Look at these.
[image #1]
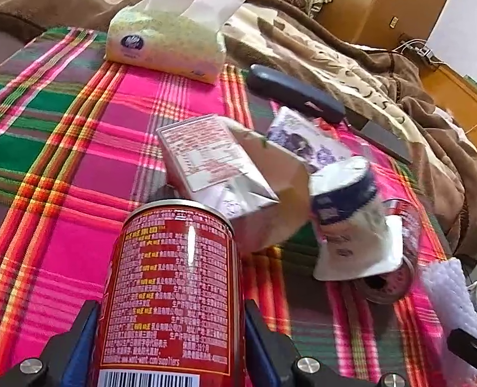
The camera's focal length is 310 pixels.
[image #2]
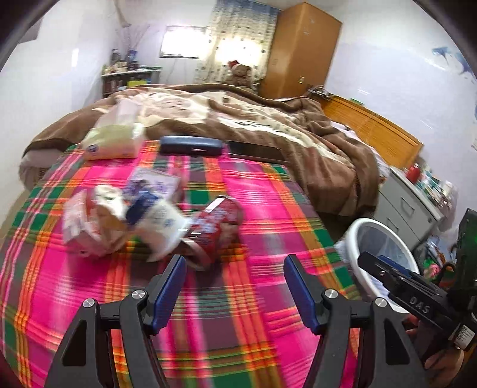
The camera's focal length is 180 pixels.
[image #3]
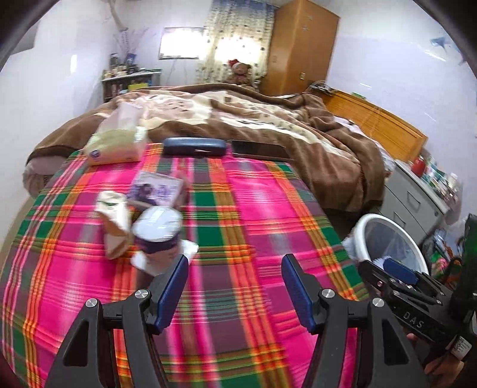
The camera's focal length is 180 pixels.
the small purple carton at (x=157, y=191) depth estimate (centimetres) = 22.2
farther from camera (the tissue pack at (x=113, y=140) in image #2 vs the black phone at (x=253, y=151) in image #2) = black phone
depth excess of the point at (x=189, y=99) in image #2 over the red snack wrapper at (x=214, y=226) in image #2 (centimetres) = 85.9
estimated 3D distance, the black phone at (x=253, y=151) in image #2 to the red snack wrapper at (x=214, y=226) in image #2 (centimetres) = 31.4
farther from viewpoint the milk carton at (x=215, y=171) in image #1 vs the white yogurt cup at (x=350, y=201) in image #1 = white yogurt cup
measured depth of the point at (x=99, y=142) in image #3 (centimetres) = 28.9
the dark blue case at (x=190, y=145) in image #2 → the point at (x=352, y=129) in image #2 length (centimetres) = 152.5
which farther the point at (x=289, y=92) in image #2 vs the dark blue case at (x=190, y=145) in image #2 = point at (x=289, y=92) in image #2
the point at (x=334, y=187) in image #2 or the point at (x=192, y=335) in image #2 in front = point at (x=192, y=335) in image #2
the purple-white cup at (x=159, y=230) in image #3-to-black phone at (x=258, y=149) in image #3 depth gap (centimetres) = 28.1
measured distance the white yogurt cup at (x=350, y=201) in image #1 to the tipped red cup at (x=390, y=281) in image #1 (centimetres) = 7.2
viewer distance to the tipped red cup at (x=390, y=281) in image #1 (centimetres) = 19.2
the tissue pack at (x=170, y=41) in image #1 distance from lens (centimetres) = 30.4
